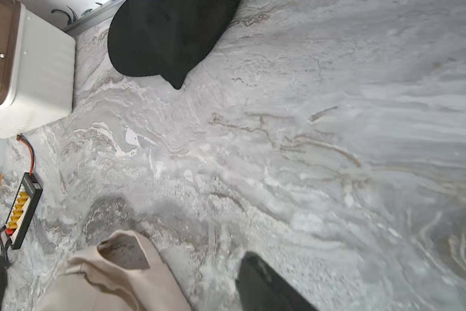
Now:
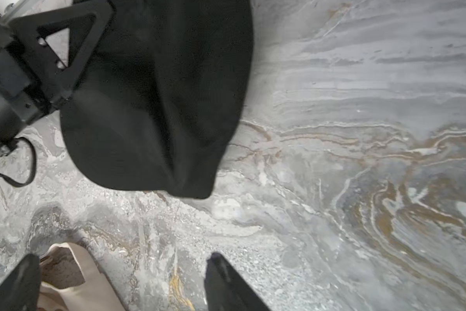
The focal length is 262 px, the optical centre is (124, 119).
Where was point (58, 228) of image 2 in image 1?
[120, 217]
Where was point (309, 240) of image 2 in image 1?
[393, 262]
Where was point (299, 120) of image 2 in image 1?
[392, 154]
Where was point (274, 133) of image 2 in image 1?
[365, 162]
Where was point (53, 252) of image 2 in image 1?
[113, 238]
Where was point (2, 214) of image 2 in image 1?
[59, 196]
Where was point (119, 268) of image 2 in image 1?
[184, 261]
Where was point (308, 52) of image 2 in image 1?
[407, 96]
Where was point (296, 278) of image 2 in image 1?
[376, 294]
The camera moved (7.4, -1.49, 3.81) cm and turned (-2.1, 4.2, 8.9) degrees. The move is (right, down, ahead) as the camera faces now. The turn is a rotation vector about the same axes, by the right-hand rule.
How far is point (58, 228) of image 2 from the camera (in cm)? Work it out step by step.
Match in image 1: (120, 217)
Lens distortion: small, but non-square pixels can throw off triangulation
Depth by eye ≈ 35.0 cm
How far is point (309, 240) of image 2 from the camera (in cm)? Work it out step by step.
Match in image 1: (393, 262)
Lens distortion: small, but non-square pixels can throw off triangulation
Depth by eye ≈ 17.3 cm
